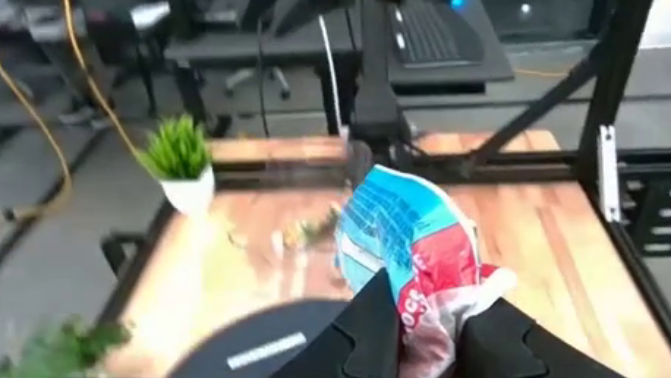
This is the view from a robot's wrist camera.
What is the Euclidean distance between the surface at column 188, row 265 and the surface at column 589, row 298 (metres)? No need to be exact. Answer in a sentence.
I'd say 0.59 m.
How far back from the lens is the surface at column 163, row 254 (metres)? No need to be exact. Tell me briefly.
About 0.77 m from the camera.
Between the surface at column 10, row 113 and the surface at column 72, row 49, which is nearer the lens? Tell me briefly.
The surface at column 72, row 49.
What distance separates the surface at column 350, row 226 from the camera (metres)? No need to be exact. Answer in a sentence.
It's about 0.13 m away.
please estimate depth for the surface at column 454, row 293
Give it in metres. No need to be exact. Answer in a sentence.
It's about 0.09 m away.
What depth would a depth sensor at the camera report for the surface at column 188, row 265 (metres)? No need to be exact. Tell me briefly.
Approximately 0.74 m.
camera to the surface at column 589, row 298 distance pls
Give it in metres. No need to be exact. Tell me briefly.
About 0.62 m from the camera.
